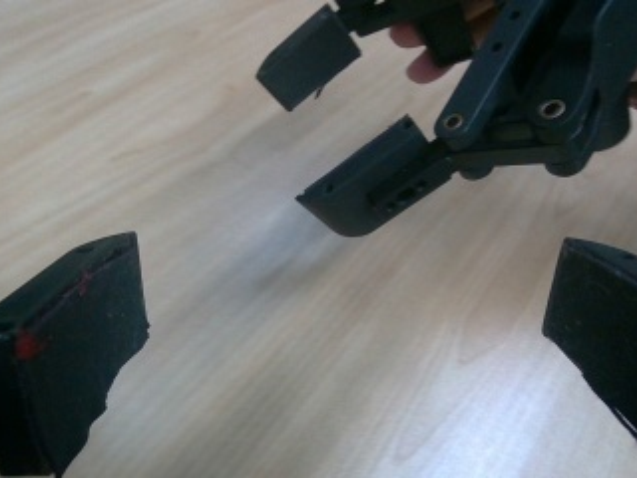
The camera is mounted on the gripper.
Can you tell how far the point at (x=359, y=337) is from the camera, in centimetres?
22.0 cm.
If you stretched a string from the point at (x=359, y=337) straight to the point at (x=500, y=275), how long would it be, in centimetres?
9.5 cm.
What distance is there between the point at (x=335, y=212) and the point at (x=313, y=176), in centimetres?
14.9 cm.
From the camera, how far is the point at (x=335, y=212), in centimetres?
12.4 cm.
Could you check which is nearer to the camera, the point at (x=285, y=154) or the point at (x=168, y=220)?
The point at (x=168, y=220).
